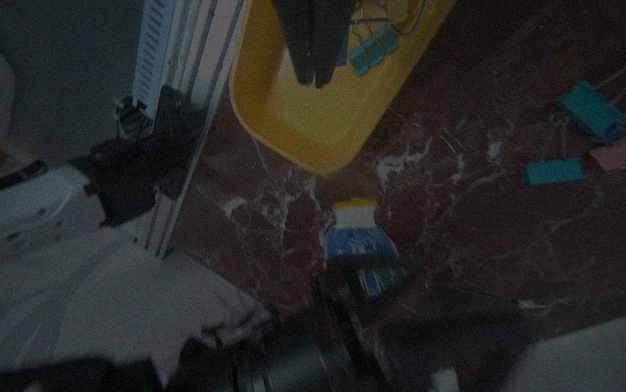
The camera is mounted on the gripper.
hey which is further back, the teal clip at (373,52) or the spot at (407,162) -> the spot at (407,162)
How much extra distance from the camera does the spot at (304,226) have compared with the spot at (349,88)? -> 13.2 centimetres
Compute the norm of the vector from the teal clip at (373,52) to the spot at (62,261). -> 71.3 centimetres
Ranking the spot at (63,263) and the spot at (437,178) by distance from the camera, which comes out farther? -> the spot at (63,263)
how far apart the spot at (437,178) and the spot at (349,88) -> 17.2 centimetres
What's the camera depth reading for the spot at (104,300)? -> 46.9 centimetres
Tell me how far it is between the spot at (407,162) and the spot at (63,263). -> 71.9 centimetres
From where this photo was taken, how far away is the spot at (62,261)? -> 47.5 centimetres
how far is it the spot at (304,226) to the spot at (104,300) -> 46.1 centimetres
